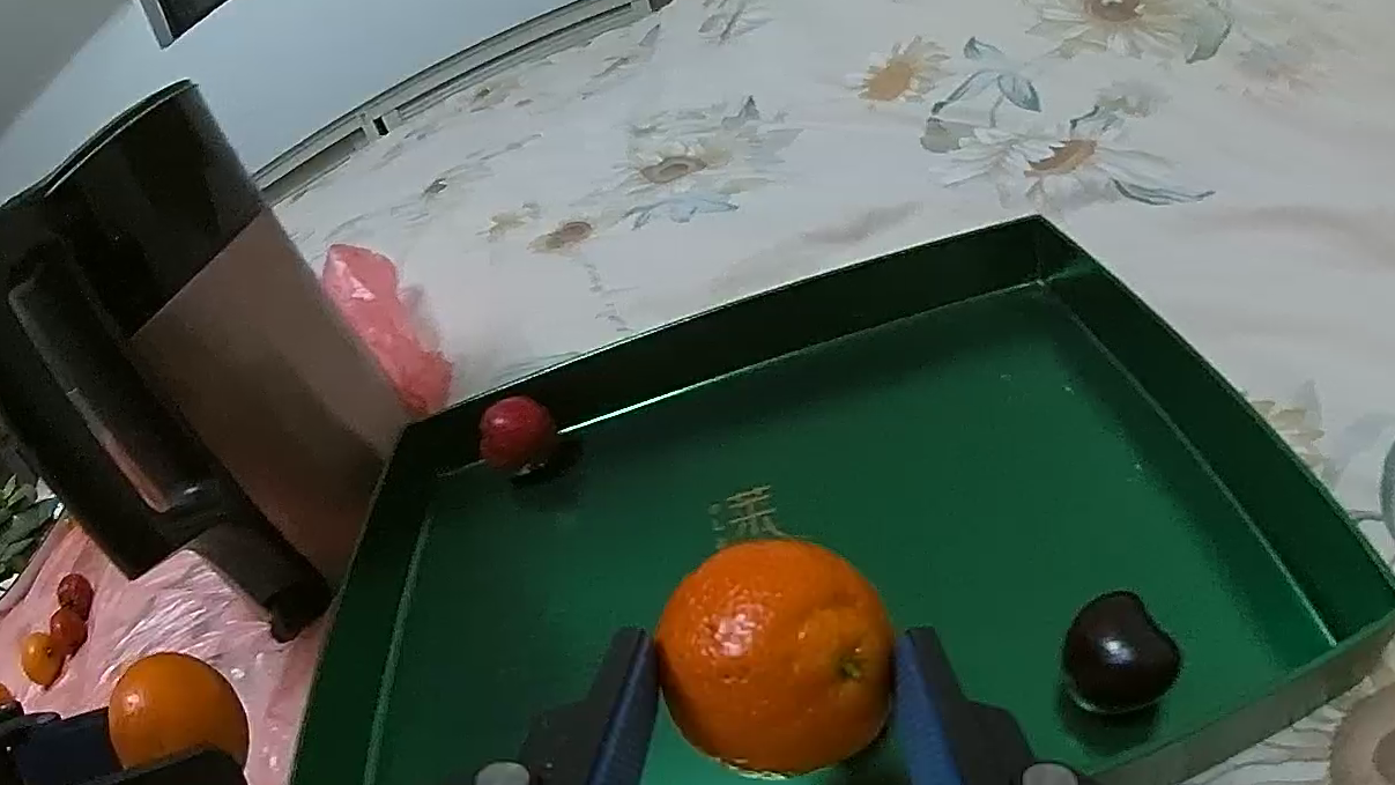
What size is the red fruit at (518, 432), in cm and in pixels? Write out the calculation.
Physical span ≈ 3.0 cm
Edge pixels: (518, 395), (518, 469)
Span in pixels = 469 − 395 = 74 px
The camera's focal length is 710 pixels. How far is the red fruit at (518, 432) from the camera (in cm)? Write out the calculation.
Distance from the camera = focal length × physical span ÷ span in pixels = 710 × 3.0 ÷ 74 = 28.8 cm
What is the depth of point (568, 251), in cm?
44.1
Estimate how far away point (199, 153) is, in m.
0.197
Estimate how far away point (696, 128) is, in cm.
56.2
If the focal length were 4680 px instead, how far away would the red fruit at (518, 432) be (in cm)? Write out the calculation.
Distance from the camera = focal length × physical span ÷ span in pixels = 4680 × 3.0 ÷ 74 = 189.7 cm
